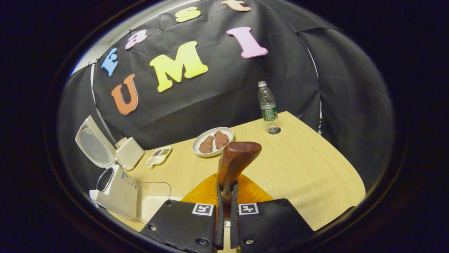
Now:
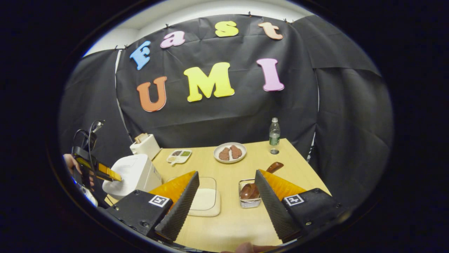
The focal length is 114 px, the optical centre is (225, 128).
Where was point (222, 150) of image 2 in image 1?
[204, 140]
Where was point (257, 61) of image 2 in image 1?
[228, 31]
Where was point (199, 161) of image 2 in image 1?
[177, 158]
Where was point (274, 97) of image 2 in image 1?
[258, 64]
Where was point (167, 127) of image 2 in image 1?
[146, 125]
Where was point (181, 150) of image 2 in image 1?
[162, 148]
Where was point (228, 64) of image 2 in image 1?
[194, 42]
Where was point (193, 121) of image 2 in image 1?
[170, 112]
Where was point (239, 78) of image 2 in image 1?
[211, 52]
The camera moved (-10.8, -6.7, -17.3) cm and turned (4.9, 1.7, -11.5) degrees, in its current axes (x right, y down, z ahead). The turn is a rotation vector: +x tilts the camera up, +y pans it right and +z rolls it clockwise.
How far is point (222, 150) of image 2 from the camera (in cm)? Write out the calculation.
In image 1: (204, 140)
Lens distortion: small
Corrected for the turn = (204, 140) rotated by (-4.9, -1.7, 11.5) degrees = (197, 145)
Parallax in x = 197 - 222 = -25 px
Pixels from centre = 197 - 225 = -28 px
Depth = (focal length * move right - pixels from centre * move ahead) / parallax = (114 * (-10.8) - (-28) * (-17.3)) / (-25) = (-1231.2 - 484.4) / (-25) = -1715.6 / (-25) = 68.6 cm
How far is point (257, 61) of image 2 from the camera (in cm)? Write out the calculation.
In image 1: (228, 31)
Lens distortion: too large to triangulate
Depth by eye ~ 67.1 cm
